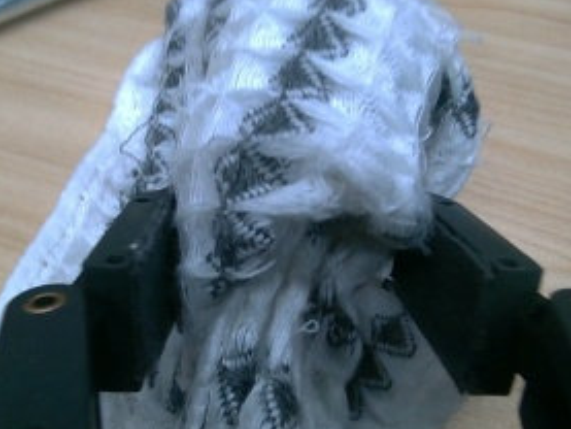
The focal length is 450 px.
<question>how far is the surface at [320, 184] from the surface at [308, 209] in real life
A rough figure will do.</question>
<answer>4 mm</answer>
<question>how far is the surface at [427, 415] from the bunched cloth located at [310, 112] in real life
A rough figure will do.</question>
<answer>65 mm</answer>
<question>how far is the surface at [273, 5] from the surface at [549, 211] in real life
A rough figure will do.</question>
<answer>103 mm</answer>
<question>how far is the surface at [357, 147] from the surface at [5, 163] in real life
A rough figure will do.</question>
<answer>105 mm</answer>
